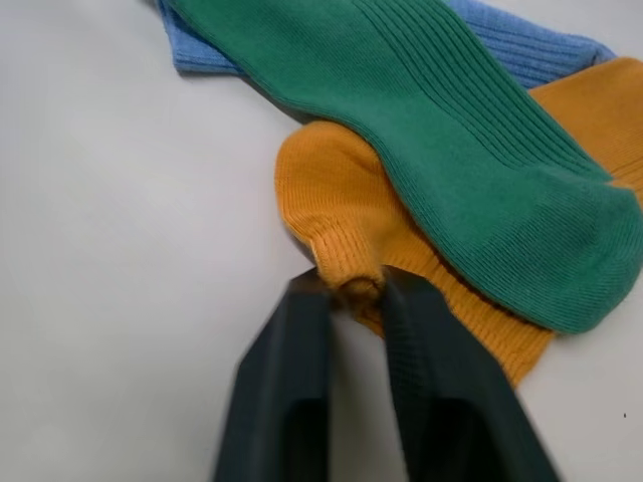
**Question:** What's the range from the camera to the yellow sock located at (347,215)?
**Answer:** The depth is 10.4 centimeters.

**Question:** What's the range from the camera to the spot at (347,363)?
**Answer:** The depth is 9.2 centimeters.

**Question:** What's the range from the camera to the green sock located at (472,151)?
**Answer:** The depth is 13.0 centimeters.

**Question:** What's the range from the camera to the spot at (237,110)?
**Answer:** The depth is 12.5 centimeters.

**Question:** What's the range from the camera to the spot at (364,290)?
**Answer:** The depth is 9.1 centimeters.

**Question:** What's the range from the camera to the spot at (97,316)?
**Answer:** The depth is 8.8 centimeters.

